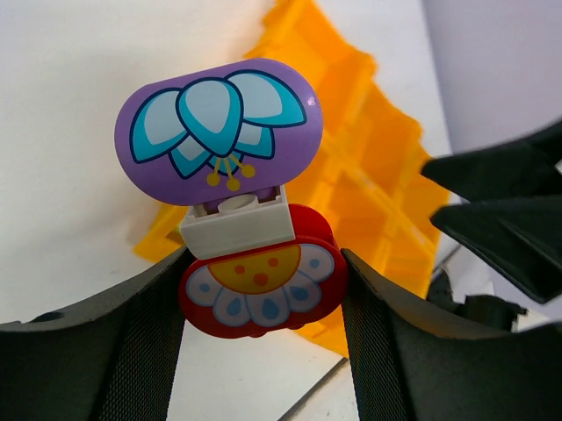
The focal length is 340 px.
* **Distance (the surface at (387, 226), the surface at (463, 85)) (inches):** 17.4
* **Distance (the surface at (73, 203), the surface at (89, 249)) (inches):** 1.5
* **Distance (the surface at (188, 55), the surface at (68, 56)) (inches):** 4.3
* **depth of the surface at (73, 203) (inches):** 10.7
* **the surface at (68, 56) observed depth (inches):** 10.8
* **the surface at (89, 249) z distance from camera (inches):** 11.0
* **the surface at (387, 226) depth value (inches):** 16.3
